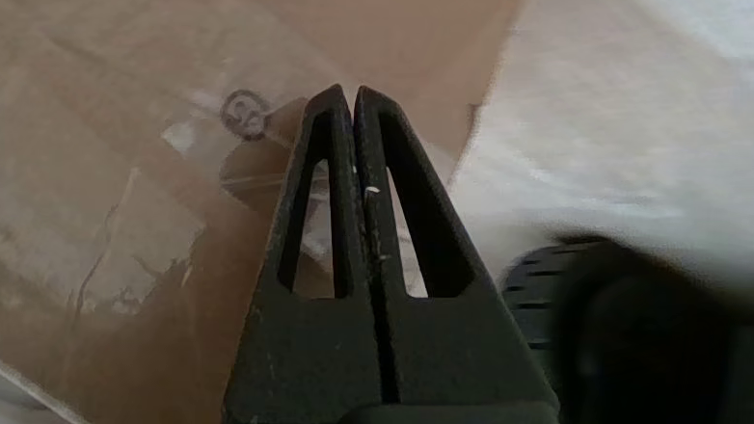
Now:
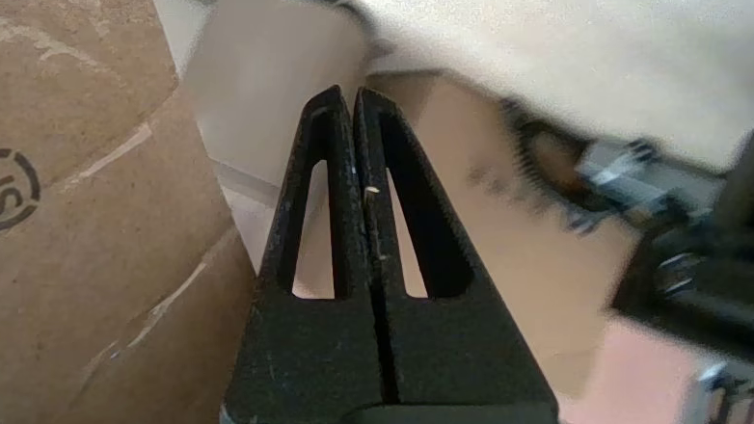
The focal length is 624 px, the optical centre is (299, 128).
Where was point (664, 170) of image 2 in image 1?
hidden
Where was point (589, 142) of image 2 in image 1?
hidden
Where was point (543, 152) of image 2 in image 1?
hidden
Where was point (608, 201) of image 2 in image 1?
hidden
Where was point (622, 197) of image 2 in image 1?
hidden
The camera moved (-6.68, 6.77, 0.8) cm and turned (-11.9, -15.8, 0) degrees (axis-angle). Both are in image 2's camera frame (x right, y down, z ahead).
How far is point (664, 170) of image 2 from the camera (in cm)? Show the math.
Same point in image 1: hidden, so can't triangulate
Depth by eye: about 87.4 cm
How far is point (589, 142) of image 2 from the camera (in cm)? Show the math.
Same point in image 1: hidden, so can't triangulate
Depth by eye: about 98.1 cm
